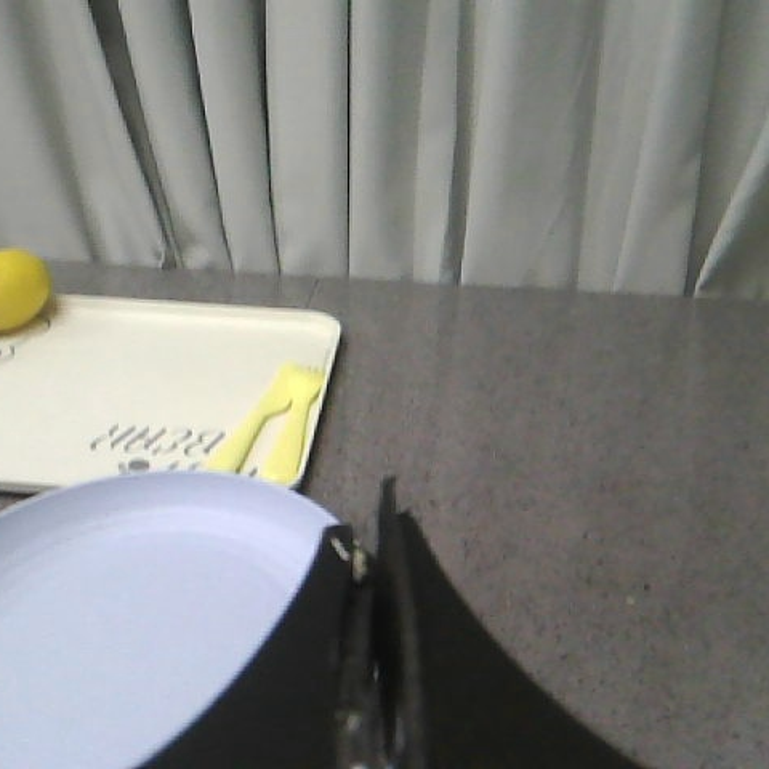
Prompt: Tell me the sideways distance I'd have to cover to line up with the plate at (71,632).
[A] right by 14 cm
[B] left by 14 cm
Response: B

Prompt: Looking down the gripper's axis, how far ahead of the tips is the plate at (71,632)?
[A] 8 cm
[B] 13 cm
[C] 5 cm
[D] 22 cm
Response: D

